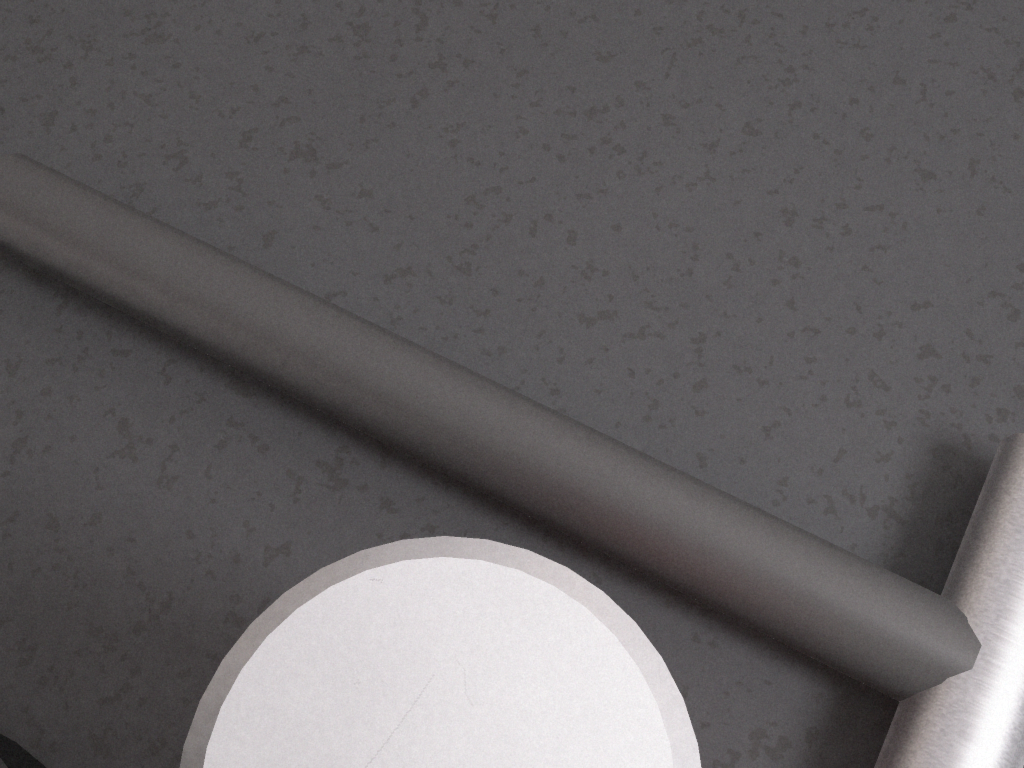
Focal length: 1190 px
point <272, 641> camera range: 6.0 inches
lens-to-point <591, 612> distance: 6.0 inches
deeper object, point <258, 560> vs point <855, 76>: point <855, 76>
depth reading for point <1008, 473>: 10.5 inches
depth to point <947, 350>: 11.9 inches
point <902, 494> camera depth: 11.3 inches
